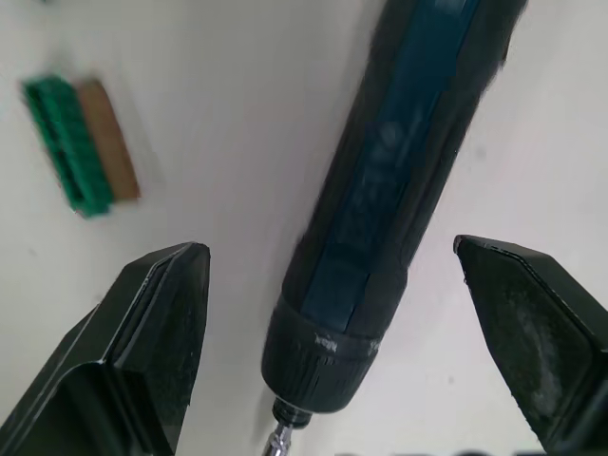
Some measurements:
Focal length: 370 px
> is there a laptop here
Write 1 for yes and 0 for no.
0
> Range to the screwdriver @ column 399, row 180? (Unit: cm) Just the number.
10.8
